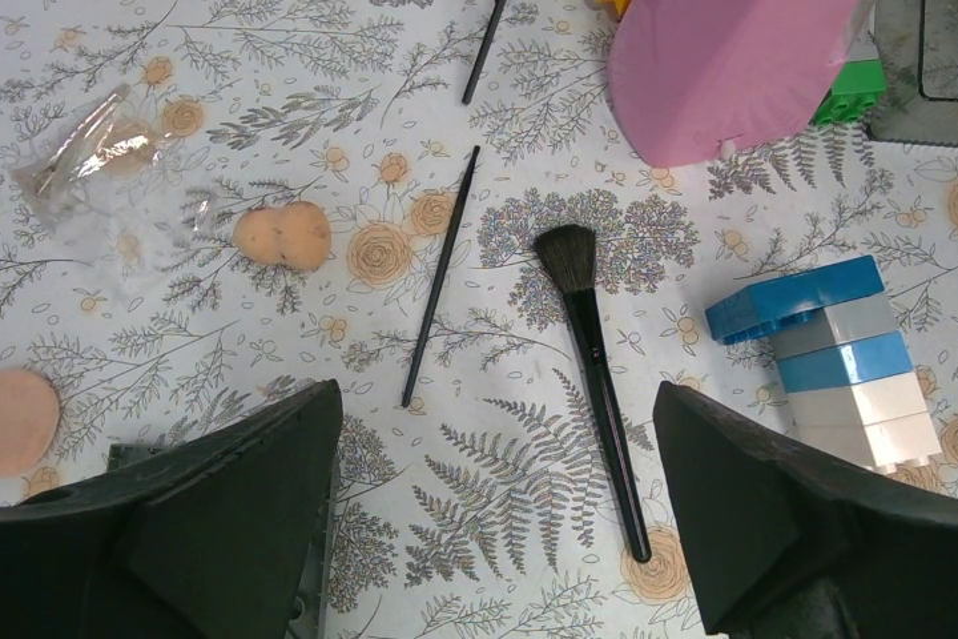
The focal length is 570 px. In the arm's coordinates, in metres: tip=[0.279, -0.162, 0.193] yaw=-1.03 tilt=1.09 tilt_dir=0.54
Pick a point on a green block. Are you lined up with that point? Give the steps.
Green block: at (857, 89)
Spot straight below the gripper: (500, 426)
Gap right in the image ≈ 0.205 m
Gap up in the image ≈ 0.188 m
Image right, in the arm's axes = (cos(yaw), sin(yaw)) = (cos(-1.03), sin(-1.03)) = (0.515, -0.857)
Image up, in the arm's axes = (-sin(yaw), cos(yaw)) = (0.857, 0.515)
Move = gap right * image right + gap up * image up = 0.205 * (0.515, -0.857) + 0.188 * (0.857, 0.515) = (0.267, -0.079) m
Target = tip + move = (0.279, -0.162) + (0.267, -0.079) = (0.546, -0.241) m
Distance to move = sqrt(0.267^2 + (-0.079)^2) = 0.278 m
Lined up (within 0.02 m)? 0.278 >= 0.02, so no
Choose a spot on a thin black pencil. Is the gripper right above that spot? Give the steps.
Thin black pencil: at (465, 183)
Spot straight below the gripper: (500, 426)
Gap right in the image ≈ -0.022 m
Gap up in the image ≈ 0.146 m
Image right, in the arm's axes = (cos(yaw), sin(yaw)) = (cos(-1.03), sin(-1.03)) = (0.515, -0.857)
Image up, in the arm's axes = (-sin(yaw), cos(yaw)) = (0.857, 0.515)
Move = gap right * image right + gap up * image up = -0.022 * (0.515, -0.857) + 0.146 * (0.857, 0.515) = (0.114, 0.094) m
Target = tip + move = (0.279, -0.162) + (0.114, 0.094) = (0.393, -0.068) m
Distance to move = sqrt(0.114^2 + 0.094^2) = 0.148 m
Lined up (within 0.02 m)? 0.148 >= 0.02, so no
